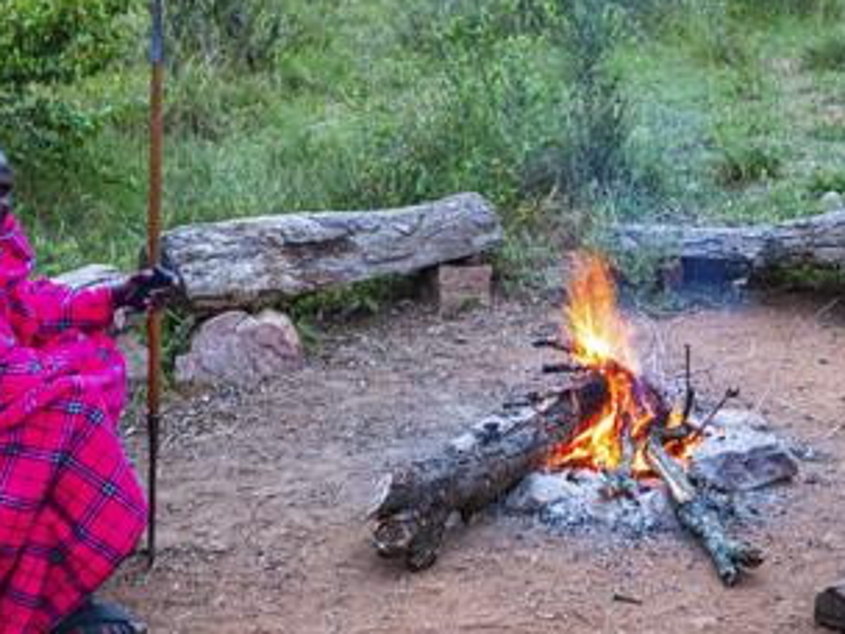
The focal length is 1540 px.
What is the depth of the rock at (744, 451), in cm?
485.9
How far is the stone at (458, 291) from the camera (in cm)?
644.5
